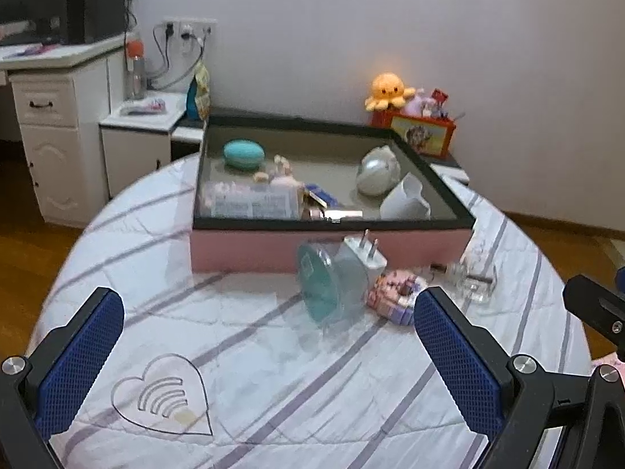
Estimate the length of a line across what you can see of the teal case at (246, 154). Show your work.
Actual size ≈ 5.2 cm
Endpoints: (223, 154), (264, 154)
Size in pixels = 264 - 223 = 41 px
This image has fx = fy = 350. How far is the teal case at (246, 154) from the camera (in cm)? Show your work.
Depth = focal length × actual size / size in pixels = 350 × 5.2 / 41 = 44.4 cm
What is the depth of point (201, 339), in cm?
23.5
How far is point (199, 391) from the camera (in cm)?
19.8
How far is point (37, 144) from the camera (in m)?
1.112
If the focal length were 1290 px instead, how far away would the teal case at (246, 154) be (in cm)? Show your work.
Depth = focal length × actual size / size in pixels = 1290 × 5.2 / 41 = 163.6 cm
